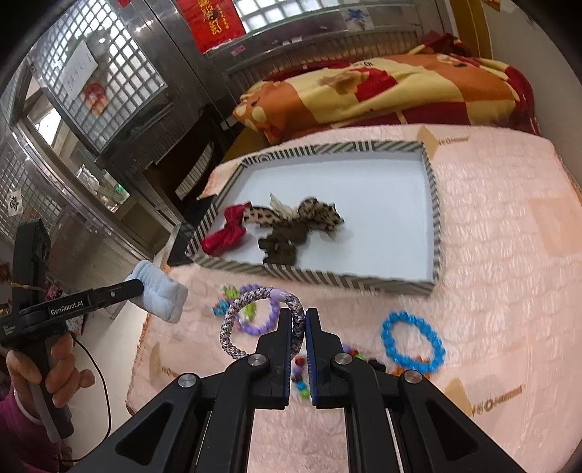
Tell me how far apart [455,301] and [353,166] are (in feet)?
0.813

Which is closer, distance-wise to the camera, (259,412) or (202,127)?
(259,412)

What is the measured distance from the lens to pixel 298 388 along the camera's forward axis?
190 mm

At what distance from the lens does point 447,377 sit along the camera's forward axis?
0.144m

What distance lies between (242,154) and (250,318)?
1.422 ft

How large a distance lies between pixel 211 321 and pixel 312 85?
44.9cm

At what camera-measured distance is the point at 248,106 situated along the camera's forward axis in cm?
38.3

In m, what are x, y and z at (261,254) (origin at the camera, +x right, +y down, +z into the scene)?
(-0.042, -0.004, 0.297)

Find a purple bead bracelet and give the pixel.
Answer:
[262, 324]

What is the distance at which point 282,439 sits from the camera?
166 millimetres

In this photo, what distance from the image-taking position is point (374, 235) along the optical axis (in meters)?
0.248

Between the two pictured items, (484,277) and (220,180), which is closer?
(484,277)

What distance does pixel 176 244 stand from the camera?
0.385 metres

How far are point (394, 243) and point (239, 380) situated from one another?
221mm

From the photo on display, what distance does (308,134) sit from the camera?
0.391 m

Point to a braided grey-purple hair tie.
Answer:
(233, 320)

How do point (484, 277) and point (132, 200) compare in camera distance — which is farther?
point (132, 200)

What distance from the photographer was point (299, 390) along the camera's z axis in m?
0.189

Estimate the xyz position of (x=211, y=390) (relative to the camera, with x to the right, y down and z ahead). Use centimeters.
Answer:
(-2.8, 4.5, 6.3)
